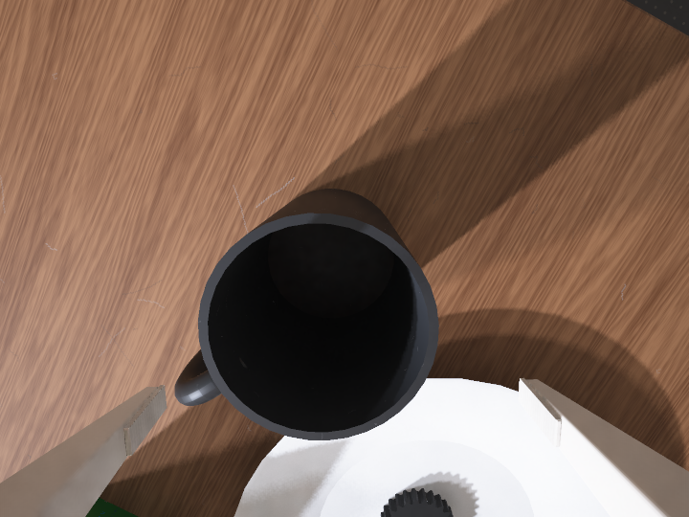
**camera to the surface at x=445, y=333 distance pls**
10.1 inches

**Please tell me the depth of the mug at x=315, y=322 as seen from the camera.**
9.6 inches

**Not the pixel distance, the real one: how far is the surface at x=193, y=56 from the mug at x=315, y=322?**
5.8 inches

